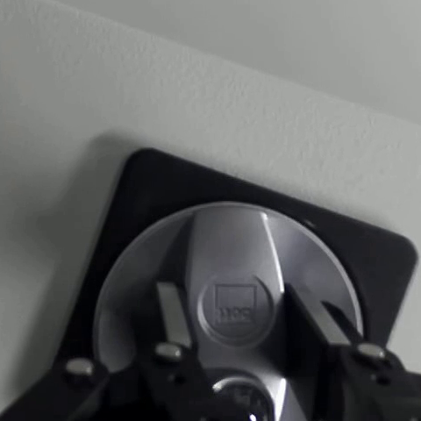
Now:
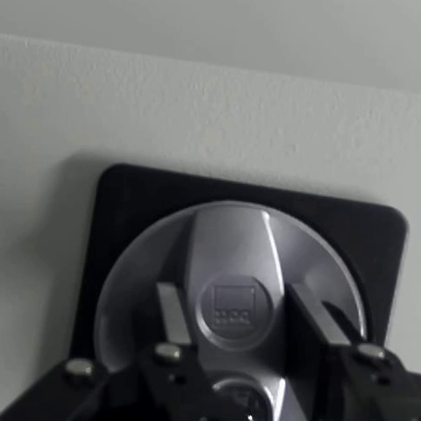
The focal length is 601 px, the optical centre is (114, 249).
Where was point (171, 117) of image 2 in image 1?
[207, 114]
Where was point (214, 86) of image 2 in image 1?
[254, 90]
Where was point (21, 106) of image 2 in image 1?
[58, 77]
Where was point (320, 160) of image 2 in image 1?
[346, 181]
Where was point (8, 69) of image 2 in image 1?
[51, 38]
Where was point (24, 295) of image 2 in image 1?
[30, 270]
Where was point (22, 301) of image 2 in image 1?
[27, 276]
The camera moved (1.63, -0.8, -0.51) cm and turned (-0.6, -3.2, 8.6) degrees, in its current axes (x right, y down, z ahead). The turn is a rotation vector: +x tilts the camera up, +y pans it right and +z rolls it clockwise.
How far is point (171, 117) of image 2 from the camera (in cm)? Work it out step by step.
Same point in image 1: (207, 114)
Lens distortion: small
With the camera's turn undone = (207, 114) rotated by (0.6, 3.2, -8.6) degrees = (220, 91)
Parallax in x = 220 - 171 = 49 px
Pixels from centre = 220 - 114 = 106 px
Depth = (focal length * move right - pixels from centre * move ahead) / parallax = (601 * 1.63 - 106 * (-0.51)) / 49 = (979.63 - (-54.06)) / 49 = 1033.69 / 49 = 21.1 cm
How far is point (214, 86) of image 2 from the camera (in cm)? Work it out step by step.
Same point in image 1: (254, 90)
Lens distortion: small
With the camera's turn undone = (254, 90) rotated by (0.6, 3.2, -8.6) degrees = (264, 59)
Parallax in x = 264 - 214 = 50 px
Pixels from centre = 264 - 114 = 150 px
Depth = (focal length * move right - pixels from centre * move ahead) / parallax = (601 * 1.63 - 150 * (-0.51)) / 50 = (979.63 - (-76.5)) / 50 = 1056.13 / 50 = 21.1 cm
